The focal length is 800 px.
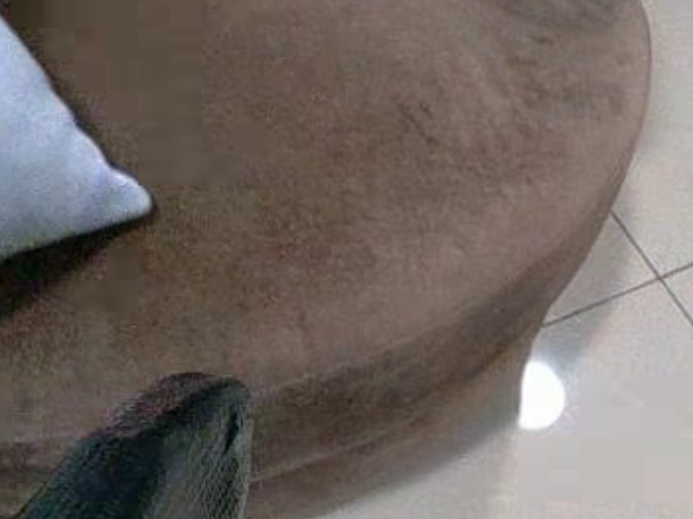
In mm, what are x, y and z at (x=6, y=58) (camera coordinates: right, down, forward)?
(-145, -86, 378)

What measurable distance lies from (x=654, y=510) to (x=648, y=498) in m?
0.012

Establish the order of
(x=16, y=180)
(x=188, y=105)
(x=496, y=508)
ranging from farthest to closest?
(x=496, y=508) → (x=188, y=105) → (x=16, y=180)

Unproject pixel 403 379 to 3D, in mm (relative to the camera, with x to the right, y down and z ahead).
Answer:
(33, 67, 447)

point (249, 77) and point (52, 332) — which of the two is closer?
point (52, 332)

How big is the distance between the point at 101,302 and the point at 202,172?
8.4cm

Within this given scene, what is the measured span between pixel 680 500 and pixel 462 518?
8.37 inches

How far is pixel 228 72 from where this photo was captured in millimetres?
465

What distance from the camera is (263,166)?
17.05 inches

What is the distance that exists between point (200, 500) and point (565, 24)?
0.519m

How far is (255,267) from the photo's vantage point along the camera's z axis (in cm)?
41.1

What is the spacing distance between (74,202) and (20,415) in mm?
101

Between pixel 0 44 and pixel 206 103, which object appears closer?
pixel 0 44

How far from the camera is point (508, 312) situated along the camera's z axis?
18.60 inches

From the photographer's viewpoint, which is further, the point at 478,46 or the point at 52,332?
the point at 478,46

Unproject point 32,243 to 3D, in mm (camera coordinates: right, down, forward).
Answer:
(-144, -6, 397)

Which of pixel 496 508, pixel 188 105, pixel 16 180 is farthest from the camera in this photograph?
pixel 496 508

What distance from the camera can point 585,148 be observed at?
484 mm

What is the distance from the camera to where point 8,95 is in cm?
37.0

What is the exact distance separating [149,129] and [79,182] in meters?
0.062

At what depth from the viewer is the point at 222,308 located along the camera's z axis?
0.403 meters

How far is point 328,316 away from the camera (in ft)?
1.352

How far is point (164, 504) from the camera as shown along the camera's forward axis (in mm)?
72
